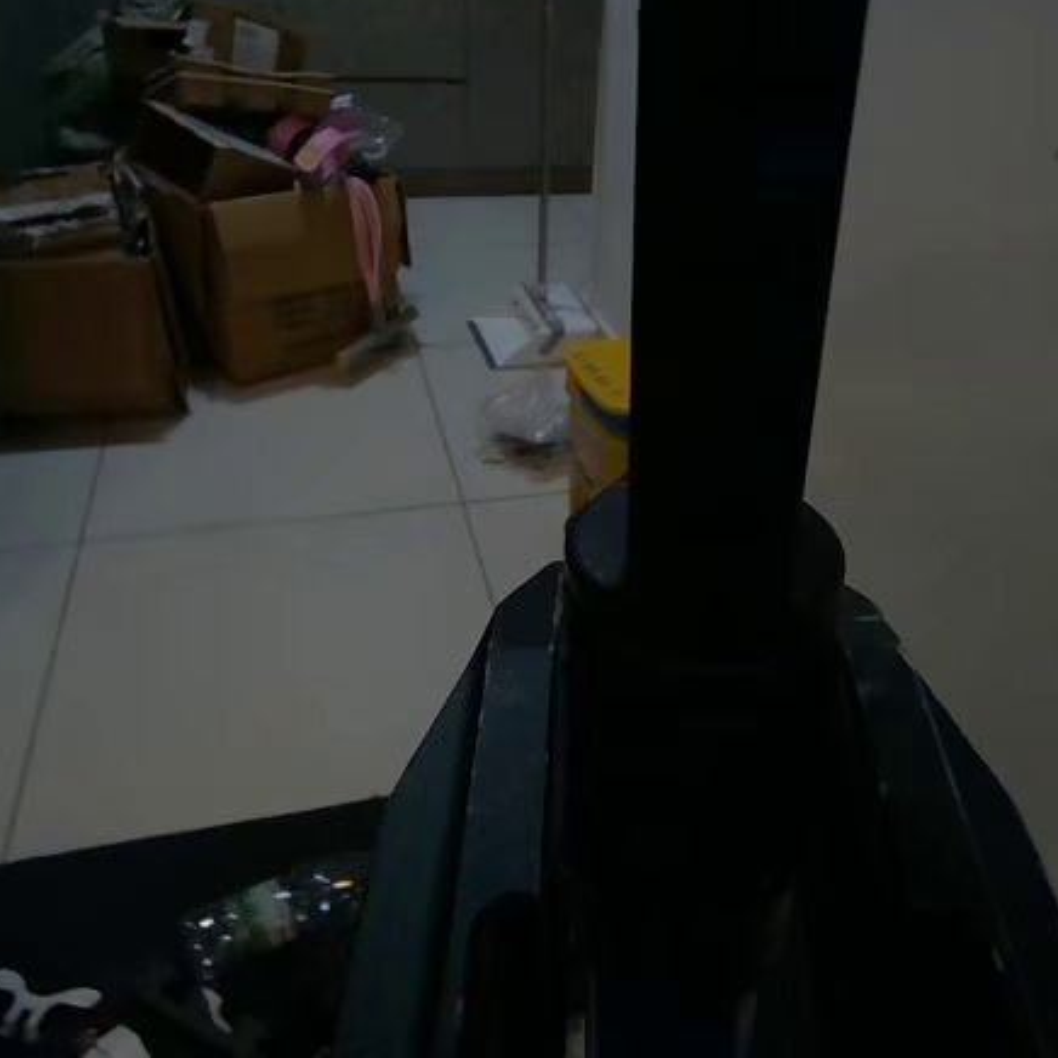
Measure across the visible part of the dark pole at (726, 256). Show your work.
True size ~ 1.3 cm
Edges: (636, 253), (830, 261)
Size in the image = sqrt((830 - 636)**2 + (261 - 253)**2) = 194 px
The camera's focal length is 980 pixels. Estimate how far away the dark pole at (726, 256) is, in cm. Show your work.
Distance from the camera = focal length * true size / size in the image = 980 * 1.3 / 194 = 6.6 cm
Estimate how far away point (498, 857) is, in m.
0.063
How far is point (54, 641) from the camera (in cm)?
101.6
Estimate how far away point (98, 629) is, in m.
1.033
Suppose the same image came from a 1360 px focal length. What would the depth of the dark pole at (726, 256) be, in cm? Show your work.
Distance from the camera = focal length * true size / size in the image = 1360 * 1.3 / 194 = 9.1 cm
